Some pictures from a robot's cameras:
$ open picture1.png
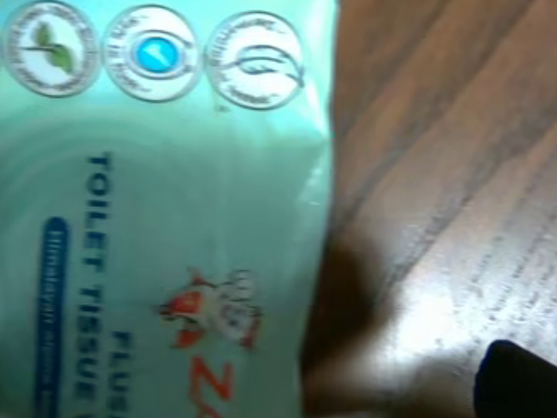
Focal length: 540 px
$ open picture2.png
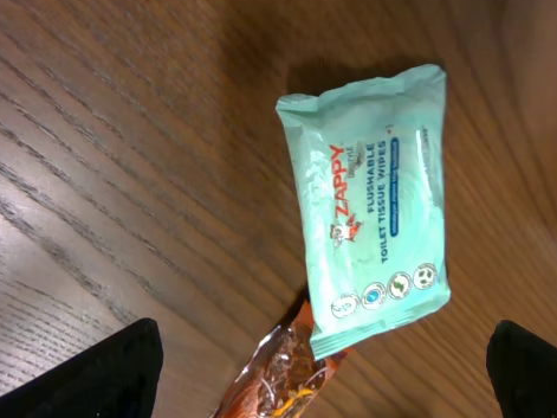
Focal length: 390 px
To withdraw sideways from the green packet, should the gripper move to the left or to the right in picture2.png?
left

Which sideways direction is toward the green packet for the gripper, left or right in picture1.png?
left

